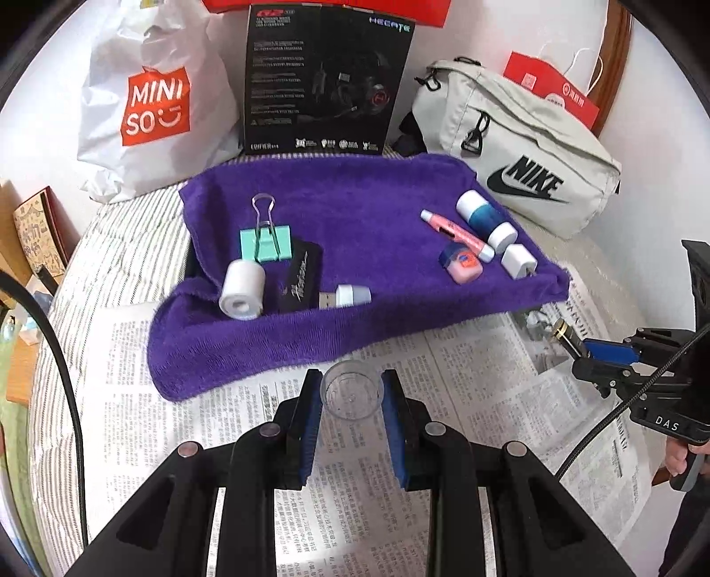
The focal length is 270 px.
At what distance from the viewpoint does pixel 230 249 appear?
21.5 centimetres

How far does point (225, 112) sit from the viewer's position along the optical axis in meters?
0.25

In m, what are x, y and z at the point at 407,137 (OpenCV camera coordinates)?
(0.097, -0.294, 0.395)

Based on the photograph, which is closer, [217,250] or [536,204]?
[217,250]

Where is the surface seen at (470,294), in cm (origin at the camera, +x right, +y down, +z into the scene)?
(8.7, -1.1, 18.5)

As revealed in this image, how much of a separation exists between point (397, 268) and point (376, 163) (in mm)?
152

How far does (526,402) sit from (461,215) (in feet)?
0.72

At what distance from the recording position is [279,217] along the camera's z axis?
249 mm

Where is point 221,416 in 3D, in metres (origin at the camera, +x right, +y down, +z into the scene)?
(-0.080, 0.067, 0.146)

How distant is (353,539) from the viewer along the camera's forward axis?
112 millimetres

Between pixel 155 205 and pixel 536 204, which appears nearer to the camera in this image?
pixel 155 205

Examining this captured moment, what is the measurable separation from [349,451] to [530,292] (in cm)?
20.6

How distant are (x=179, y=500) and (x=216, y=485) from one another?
0.02 meters

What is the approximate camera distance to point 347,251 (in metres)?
0.23

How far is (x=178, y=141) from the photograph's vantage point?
0.717ft

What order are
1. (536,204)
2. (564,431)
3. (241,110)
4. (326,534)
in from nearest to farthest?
(326,534)
(564,431)
(241,110)
(536,204)

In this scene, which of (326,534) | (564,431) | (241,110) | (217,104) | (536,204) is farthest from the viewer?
(536,204)

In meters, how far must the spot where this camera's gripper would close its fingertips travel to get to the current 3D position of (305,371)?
0.05

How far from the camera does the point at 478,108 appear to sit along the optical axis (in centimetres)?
26.5

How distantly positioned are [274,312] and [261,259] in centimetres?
5.2

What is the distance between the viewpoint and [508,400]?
0.584 ft

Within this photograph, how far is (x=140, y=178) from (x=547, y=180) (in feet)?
1.81

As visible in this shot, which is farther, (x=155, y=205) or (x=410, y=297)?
(x=155, y=205)

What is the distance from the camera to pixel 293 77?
0.25 meters

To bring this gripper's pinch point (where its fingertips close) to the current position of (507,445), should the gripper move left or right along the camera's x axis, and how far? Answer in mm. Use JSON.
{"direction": "right", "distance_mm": 48}

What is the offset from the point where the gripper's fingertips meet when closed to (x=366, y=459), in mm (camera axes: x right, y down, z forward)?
(9, 55, 14)

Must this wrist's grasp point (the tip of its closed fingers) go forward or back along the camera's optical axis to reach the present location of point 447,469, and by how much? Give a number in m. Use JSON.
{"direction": "back", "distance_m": 0.071}
